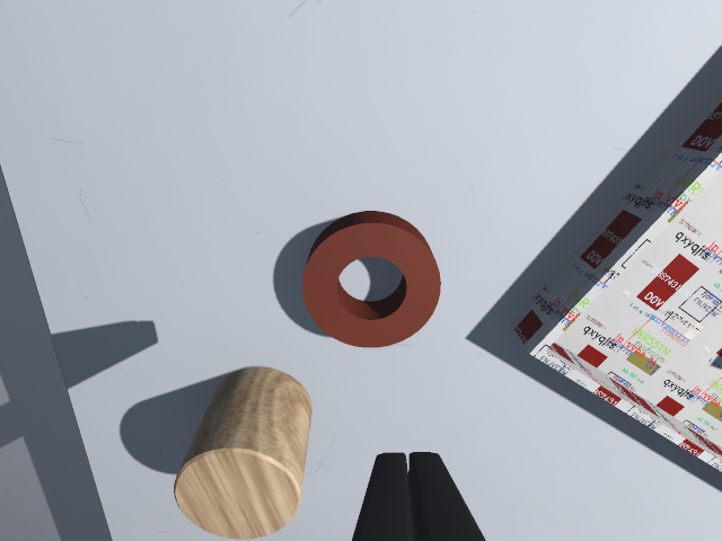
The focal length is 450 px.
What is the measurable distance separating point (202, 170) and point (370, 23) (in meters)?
0.095

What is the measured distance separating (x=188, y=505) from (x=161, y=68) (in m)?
0.189

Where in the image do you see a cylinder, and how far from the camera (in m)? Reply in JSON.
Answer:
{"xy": [247, 455], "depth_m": 0.188}

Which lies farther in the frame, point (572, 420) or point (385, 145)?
point (572, 420)

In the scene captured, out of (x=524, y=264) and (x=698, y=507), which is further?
(x=698, y=507)

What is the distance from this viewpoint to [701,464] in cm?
27.4

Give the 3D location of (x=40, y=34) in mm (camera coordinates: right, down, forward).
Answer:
(-128, -94, 178)

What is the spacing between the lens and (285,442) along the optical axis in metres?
0.203

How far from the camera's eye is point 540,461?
27.2cm

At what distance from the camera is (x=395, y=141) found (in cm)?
19.6

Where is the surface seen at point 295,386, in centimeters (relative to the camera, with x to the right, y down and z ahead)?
(-3.5, 6.2, 23.9)

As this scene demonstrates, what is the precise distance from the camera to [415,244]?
0.195 metres

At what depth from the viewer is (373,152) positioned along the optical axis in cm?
19.8

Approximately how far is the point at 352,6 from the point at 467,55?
5.0 centimetres

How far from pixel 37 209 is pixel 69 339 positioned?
71 mm

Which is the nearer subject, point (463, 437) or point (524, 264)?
point (524, 264)

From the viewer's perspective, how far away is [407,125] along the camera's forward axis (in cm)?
19.3

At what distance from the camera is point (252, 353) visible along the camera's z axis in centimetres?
23.9
